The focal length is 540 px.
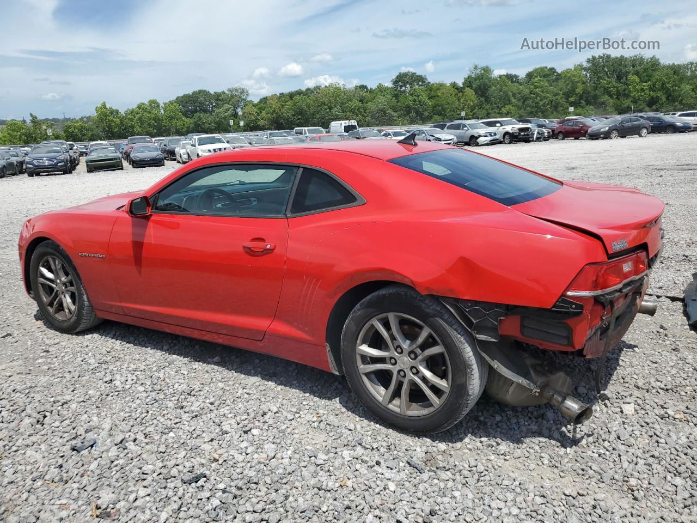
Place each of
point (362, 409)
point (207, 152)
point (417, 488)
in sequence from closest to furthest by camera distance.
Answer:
1. point (417, 488)
2. point (362, 409)
3. point (207, 152)

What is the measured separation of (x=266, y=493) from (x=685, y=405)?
7.77 feet

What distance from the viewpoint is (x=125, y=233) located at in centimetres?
396

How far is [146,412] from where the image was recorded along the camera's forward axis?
3338 mm

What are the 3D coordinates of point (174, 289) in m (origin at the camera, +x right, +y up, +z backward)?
(-1.20, -0.19, -3.76)

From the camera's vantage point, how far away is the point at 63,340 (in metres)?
4.50

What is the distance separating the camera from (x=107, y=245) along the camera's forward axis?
405 cm

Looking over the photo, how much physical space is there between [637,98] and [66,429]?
90954 millimetres

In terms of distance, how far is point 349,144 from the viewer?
3.64 metres

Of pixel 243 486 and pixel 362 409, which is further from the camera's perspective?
pixel 362 409

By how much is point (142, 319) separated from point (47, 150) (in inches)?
1160

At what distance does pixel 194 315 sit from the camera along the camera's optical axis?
3.73m

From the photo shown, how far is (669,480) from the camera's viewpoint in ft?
8.25

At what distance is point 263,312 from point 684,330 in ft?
10.2

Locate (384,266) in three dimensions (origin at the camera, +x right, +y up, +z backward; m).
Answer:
(0.19, -0.03, -2.80)

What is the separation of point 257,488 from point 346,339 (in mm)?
891

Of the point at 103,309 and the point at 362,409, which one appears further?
the point at 103,309

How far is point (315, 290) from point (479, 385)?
1.03m

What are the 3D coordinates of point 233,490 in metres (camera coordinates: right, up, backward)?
(-0.55, -1.10, -2.62)

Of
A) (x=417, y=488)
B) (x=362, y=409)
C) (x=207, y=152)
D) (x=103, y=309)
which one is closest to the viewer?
(x=417, y=488)

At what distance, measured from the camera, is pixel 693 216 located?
8078 mm

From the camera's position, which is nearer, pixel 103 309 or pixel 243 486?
pixel 243 486

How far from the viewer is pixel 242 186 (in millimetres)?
3959
